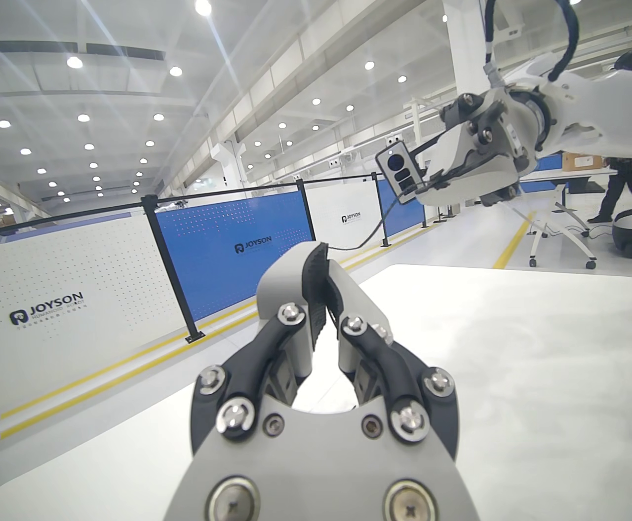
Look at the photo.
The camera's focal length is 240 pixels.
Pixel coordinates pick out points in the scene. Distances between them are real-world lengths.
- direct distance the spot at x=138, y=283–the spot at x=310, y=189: 1.87 metres
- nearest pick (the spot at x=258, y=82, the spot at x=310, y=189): the spot at x=310, y=189
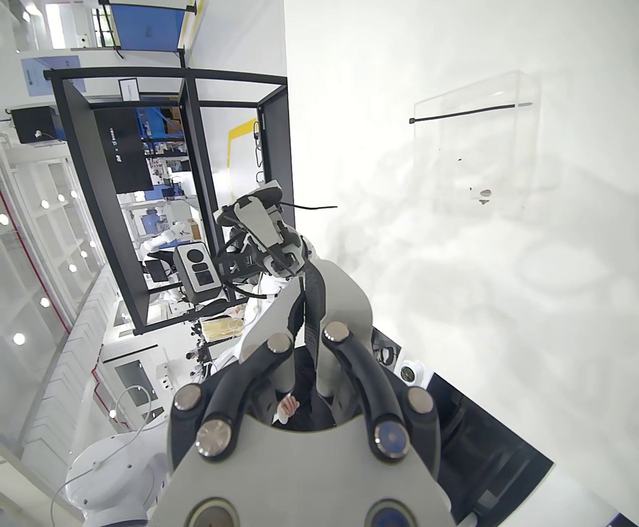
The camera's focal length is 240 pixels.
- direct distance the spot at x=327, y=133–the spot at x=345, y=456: 0.46 metres
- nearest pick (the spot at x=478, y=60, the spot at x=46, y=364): the spot at x=478, y=60
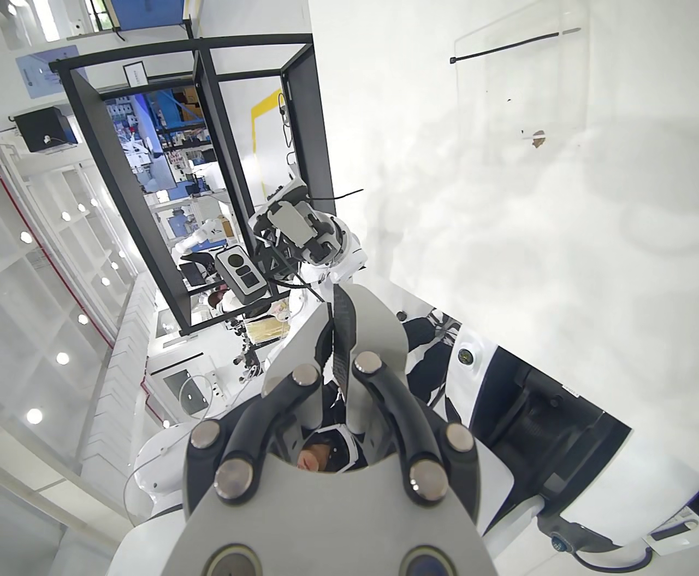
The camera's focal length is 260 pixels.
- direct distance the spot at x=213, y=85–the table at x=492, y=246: 0.83 metres
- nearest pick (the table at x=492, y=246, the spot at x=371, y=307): the spot at x=371, y=307
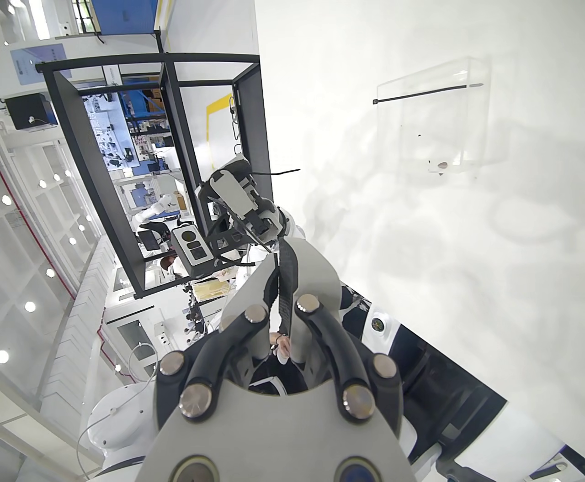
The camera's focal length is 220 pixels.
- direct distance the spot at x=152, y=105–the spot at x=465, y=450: 4.02 metres
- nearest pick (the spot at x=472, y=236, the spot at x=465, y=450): the spot at x=472, y=236
